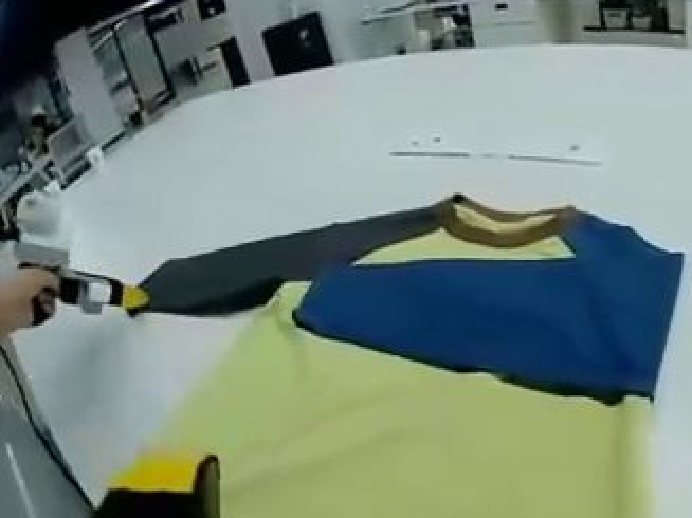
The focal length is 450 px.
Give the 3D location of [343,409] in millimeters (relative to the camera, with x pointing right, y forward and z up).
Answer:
(-5, 306, -106)

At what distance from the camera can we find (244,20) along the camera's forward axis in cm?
294.7

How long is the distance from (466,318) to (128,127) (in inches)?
258.22

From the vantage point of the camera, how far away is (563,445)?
0.731 ft

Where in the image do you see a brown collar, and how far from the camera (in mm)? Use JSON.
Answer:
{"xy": [504, 223], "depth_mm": 405}

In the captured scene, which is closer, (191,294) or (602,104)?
(191,294)

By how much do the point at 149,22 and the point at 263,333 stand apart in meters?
6.610

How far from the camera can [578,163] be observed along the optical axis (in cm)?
45.5

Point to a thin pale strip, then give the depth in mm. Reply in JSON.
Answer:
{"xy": [494, 155], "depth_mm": 529}

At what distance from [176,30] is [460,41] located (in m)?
4.316

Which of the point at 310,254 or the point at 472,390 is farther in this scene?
the point at 310,254

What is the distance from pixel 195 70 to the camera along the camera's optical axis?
5703 mm

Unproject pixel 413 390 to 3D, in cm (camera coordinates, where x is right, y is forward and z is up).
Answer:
(4.4, 29.7, -9.1)

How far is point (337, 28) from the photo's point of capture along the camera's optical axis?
2.643m

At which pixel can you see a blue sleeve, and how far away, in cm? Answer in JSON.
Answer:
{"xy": [504, 311], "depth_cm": 31.5}

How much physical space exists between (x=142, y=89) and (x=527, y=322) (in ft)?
21.955

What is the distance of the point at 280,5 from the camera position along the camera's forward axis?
8.866 feet

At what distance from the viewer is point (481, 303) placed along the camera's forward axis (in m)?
0.330

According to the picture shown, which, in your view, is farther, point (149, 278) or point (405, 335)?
point (149, 278)

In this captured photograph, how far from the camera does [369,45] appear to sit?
2823 mm
